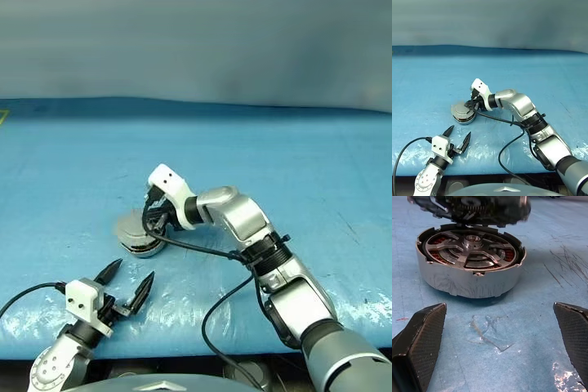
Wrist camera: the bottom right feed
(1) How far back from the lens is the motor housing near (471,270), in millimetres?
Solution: Roughly 114 millimetres
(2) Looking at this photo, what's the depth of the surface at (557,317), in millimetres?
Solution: Roughly 102 millimetres
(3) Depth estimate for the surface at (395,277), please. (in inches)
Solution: Roughly 5.6 inches
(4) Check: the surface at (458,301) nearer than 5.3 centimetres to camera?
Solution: No
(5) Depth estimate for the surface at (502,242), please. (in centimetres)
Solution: Roughly 15.8 centimetres
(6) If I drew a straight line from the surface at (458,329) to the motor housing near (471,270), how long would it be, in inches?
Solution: Roughly 1.7 inches
